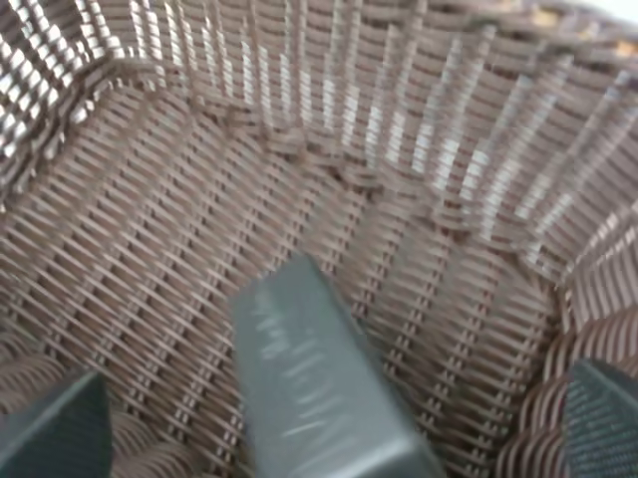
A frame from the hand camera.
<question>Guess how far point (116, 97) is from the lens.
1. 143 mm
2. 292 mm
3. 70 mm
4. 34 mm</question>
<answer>2. 292 mm</answer>
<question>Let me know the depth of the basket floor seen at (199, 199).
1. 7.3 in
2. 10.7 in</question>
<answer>2. 10.7 in</answer>
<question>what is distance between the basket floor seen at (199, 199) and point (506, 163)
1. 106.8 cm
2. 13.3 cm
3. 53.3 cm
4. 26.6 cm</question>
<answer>2. 13.3 cm</answer>
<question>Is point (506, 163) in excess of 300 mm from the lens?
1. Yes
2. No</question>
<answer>2. No</answer>
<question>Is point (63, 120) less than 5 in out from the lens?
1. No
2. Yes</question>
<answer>1. No</answer>
